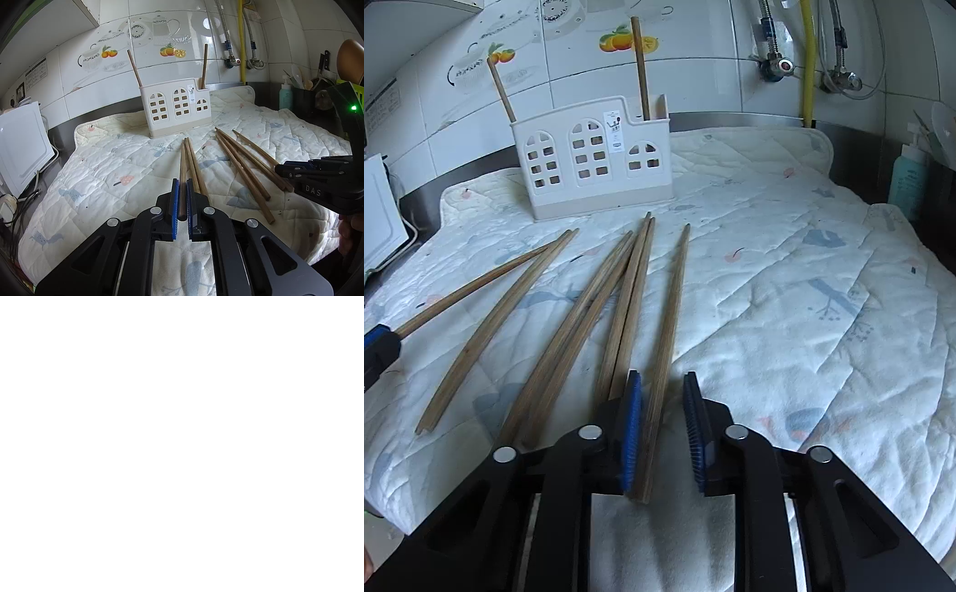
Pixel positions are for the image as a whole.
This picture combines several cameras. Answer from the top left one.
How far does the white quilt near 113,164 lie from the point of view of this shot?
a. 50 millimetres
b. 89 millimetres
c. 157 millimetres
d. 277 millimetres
d
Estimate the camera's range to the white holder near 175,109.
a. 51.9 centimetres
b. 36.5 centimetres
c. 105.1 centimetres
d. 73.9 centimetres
b
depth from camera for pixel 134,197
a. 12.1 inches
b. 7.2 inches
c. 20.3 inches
b
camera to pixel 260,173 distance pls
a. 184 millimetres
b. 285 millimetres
a
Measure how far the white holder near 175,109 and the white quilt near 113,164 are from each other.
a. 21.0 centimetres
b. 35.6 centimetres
a
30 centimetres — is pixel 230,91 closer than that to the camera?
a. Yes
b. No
b
